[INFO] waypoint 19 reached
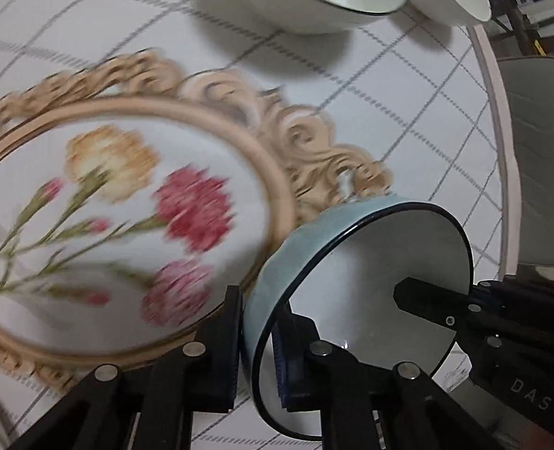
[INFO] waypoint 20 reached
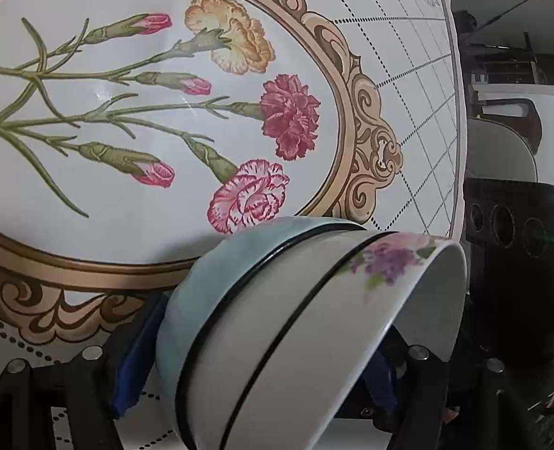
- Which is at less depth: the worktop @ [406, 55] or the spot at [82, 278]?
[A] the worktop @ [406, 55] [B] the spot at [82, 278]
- B
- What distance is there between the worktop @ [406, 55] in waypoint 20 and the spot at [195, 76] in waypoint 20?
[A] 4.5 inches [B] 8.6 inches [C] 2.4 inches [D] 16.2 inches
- B
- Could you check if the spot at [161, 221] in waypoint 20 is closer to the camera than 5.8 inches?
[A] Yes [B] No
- A
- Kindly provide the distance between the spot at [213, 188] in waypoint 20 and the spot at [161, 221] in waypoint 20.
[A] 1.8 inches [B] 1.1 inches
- B
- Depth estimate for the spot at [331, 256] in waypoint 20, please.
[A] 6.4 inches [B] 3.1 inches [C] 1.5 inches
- B
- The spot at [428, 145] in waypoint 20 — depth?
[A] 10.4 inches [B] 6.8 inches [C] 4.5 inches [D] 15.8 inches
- A
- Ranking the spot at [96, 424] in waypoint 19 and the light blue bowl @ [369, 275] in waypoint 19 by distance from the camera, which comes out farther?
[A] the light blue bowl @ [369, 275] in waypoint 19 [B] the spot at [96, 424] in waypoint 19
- A
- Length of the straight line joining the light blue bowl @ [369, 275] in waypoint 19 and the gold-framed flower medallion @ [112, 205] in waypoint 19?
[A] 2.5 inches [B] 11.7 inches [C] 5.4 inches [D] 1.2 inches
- C
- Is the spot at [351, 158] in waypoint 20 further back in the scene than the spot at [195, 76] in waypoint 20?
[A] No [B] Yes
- B
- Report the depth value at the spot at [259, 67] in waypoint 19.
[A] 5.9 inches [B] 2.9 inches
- A
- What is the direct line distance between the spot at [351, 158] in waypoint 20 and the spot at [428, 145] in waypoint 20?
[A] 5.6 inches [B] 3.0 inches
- A
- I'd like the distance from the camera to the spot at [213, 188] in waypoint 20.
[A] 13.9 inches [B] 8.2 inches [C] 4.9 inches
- C
